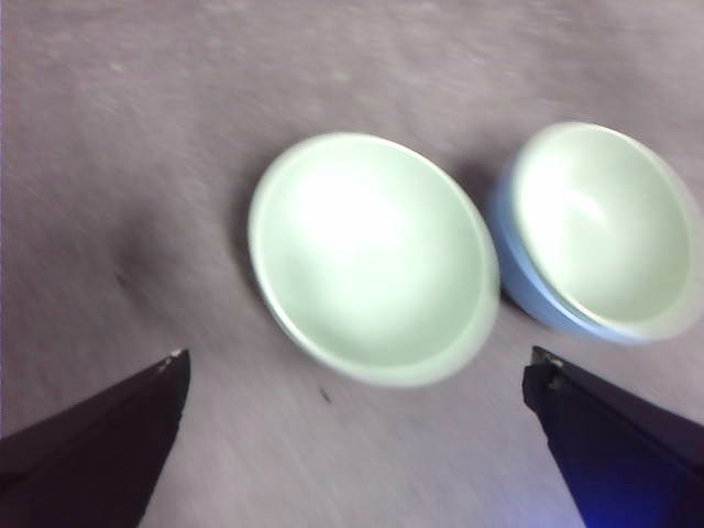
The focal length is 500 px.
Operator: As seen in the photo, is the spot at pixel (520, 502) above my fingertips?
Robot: no
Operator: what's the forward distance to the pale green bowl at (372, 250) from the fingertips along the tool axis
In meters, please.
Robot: 0.184 m
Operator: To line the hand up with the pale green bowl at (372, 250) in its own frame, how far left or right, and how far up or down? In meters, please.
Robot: 0.008 m right, 0.030 m down
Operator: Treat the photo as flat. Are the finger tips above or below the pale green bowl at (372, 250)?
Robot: below
